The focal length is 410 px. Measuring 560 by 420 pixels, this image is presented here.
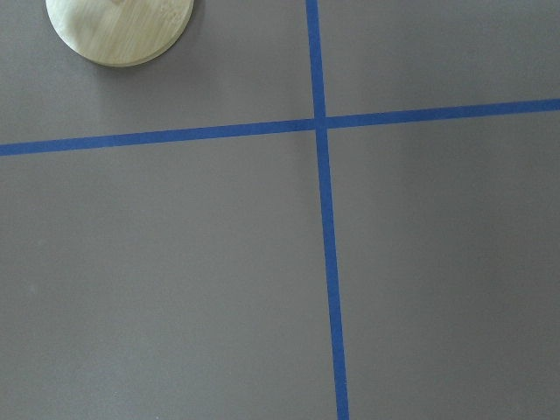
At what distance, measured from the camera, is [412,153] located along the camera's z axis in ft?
1.146

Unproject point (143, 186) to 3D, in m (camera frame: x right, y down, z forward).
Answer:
(-0.120, -0.022, 0.357)

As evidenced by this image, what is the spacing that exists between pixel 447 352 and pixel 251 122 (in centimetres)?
26.0

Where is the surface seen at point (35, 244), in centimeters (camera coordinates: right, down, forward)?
(-21.7, 2.9, 36.1)

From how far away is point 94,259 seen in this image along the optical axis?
14.12 inches

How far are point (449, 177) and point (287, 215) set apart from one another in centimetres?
14.2

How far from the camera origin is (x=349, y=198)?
1.153 feet

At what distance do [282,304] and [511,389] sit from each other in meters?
0.209

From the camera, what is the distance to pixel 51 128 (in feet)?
1.180

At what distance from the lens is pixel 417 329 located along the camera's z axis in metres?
0.350

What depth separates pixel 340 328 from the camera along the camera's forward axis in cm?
35.2

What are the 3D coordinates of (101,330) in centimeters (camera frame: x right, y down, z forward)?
(-15.7, 10.4, 35.9)

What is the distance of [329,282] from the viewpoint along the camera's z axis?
13.86 inches

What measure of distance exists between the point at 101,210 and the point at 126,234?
0.099 ft

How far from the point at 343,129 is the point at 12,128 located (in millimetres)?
293

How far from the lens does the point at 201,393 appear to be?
1.168ft

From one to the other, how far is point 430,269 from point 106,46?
0.336m

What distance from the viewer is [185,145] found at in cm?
35.6
